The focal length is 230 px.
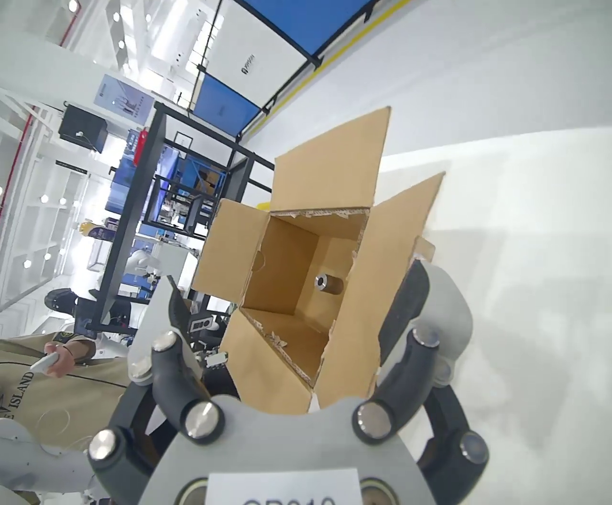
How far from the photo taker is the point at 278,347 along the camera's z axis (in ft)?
1.234

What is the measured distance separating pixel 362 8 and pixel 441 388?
290.2 cm

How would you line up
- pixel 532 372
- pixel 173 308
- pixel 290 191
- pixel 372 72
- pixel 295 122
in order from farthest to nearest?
pixel 295 122, pixel 372 72, pixel 290 191, pixel 532 372, pixel 173 308

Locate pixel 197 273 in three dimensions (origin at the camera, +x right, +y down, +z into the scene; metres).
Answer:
(-0.223, 0.047, 0.506)

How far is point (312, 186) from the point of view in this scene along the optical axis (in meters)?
0.397

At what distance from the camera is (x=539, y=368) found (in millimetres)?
227

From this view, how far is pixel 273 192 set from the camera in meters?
0.541

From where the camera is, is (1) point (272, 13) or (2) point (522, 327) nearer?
(2) point (522, 327)

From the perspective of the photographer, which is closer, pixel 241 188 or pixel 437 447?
pixel 437 447

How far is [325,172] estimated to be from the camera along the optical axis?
0.369 metres

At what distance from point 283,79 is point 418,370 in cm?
364.9

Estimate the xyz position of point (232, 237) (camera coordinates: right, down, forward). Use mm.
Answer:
(-147, -31, 506)

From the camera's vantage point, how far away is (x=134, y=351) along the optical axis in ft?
0.266

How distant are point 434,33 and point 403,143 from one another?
818mm

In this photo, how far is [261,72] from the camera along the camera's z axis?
2.880 m

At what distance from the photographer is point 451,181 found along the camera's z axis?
1.192ft

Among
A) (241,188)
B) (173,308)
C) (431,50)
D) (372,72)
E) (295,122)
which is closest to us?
(173,308)

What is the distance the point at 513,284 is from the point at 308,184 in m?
0.326

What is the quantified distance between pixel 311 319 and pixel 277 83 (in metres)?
3.470

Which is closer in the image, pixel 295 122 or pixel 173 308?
pixel 173 308

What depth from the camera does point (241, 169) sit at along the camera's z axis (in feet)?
3.253

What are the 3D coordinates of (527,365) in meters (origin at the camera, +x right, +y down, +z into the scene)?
(0.253, 0.124, 0.236)

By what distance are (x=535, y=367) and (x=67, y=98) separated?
493.4cm
